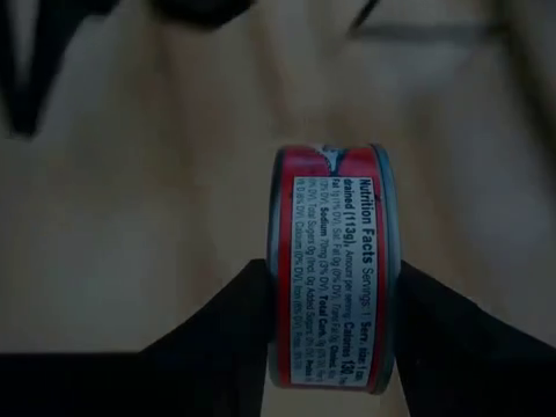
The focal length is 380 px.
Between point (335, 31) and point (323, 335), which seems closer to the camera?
point (323, 335)

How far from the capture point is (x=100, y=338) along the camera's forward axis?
22.7 centimetres

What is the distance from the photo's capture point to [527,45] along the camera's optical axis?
1.434 feet

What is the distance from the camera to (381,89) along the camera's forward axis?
0.35 m

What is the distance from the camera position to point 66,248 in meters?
0.23

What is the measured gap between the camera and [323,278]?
0.09m

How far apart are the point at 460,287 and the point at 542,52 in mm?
329

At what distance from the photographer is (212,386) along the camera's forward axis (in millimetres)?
51

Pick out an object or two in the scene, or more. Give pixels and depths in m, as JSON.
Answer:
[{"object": "red-labelled tin", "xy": [330, 266], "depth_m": 0.087}]

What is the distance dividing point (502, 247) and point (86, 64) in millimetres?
377

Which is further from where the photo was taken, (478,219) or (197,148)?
(478,219)

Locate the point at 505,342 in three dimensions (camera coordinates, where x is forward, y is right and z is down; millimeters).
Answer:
(59, 37, 22)

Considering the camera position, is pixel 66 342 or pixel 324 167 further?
pixel 66 342

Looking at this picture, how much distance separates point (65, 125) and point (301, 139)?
170 mm

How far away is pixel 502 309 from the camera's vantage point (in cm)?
32.0

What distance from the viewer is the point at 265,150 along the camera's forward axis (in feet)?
0.97

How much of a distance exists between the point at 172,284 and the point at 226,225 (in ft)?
0.18

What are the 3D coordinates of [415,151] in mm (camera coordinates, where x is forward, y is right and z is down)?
(340, 125, -52)
